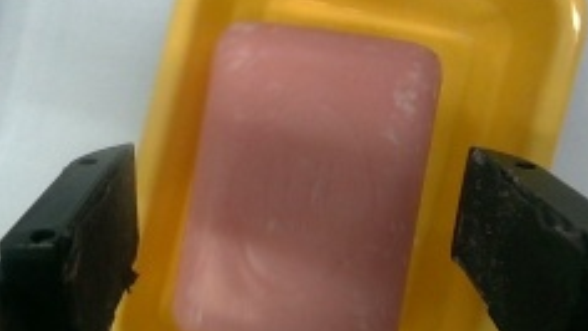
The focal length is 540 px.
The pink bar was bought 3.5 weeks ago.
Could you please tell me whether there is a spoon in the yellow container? No, there is no spoon in the yellow container.
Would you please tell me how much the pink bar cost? I'm sorry, but I can't tell the bar's price from the photo.
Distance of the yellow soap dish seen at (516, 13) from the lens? 13.4 centimetres.
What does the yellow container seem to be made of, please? The yellow container seems to be made of plastic.
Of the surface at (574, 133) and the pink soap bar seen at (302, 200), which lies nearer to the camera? The pink soap bar seen at (302, 200).
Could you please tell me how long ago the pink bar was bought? 3.5 weeks ago.
